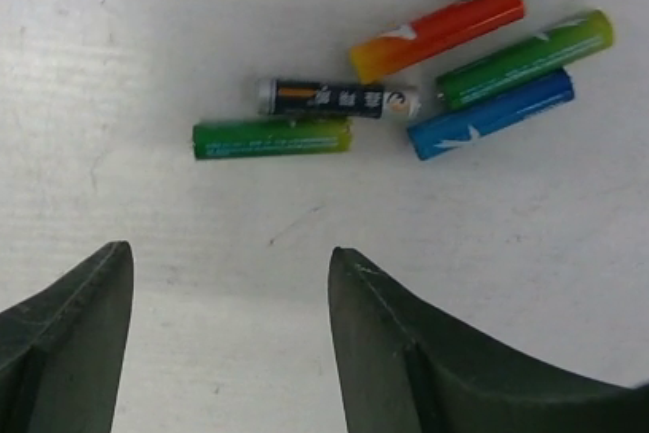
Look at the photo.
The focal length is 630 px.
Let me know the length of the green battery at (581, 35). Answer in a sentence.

Measured end to end, the green battery at (581, 35) is approximately 43 millimetres.

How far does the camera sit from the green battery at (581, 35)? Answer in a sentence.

From the look of it, the green battery at (581, 35) is 153 millimetres from the camera.

